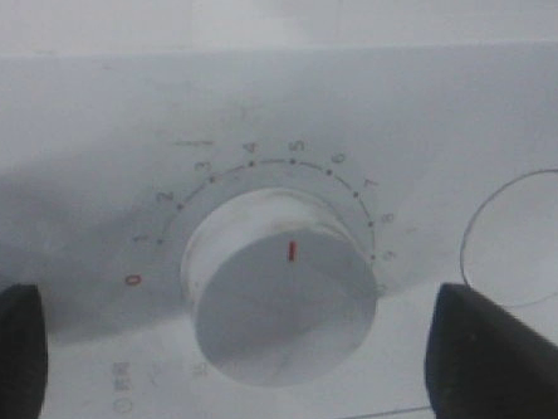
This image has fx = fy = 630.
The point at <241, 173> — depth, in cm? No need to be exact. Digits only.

13

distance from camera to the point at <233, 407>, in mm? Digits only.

151

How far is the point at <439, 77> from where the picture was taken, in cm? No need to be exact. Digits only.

13

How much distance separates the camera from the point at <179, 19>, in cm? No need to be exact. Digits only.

15

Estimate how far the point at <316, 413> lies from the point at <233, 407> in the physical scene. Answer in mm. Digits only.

21

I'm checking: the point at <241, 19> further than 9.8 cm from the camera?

Yes.

